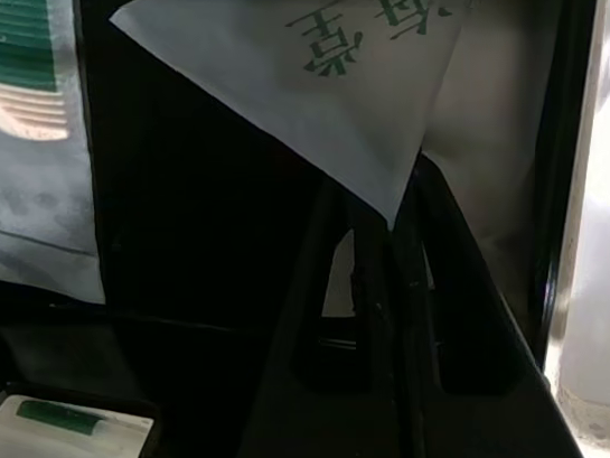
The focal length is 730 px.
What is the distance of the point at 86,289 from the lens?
19.7 cm

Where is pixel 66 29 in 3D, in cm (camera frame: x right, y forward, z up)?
(-5.0, 15.1, 4.2)

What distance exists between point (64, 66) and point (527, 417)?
121 mm

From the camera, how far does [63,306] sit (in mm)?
203

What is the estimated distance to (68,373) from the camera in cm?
18.5

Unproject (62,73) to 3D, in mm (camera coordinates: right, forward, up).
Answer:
(-53, 157, 34)

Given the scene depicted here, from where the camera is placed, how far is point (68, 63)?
15.6 cm

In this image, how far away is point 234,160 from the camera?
0.167m

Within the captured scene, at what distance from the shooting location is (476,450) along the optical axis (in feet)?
0.254

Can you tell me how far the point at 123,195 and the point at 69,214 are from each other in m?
0.017

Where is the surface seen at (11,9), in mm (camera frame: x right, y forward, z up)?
(-61, 150, 46)

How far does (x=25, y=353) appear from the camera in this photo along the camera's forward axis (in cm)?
19.2

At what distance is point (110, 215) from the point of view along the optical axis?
180 millimetres

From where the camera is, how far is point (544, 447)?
0.077 metres
